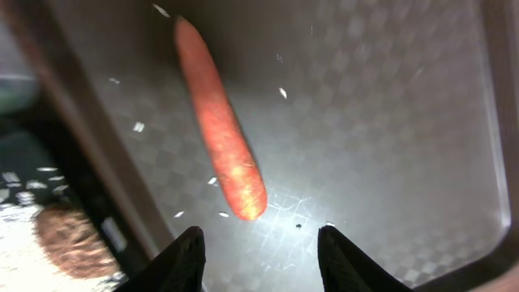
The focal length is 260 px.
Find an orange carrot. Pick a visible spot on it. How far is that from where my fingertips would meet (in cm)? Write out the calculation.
Where the fingertips would meet: at (259, 239), depth ≈ 9.5 cm
Orange carrot: at (238, 175), depth ≈ 16.8 cm
Forward = object depth - fingertip depth = 16.8 - 9.5 = 7.3 cm
Right of the fingertips ≈ -1.4 cm
Down from the fingertips ≈ -1.5 cm
Distance = √(forward² + right² + down²) = √(7.3² + (-1.4)² + (-1.5)²) = 7.6 cm
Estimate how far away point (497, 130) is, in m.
0.215
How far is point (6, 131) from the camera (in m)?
0.163
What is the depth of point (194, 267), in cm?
8.4
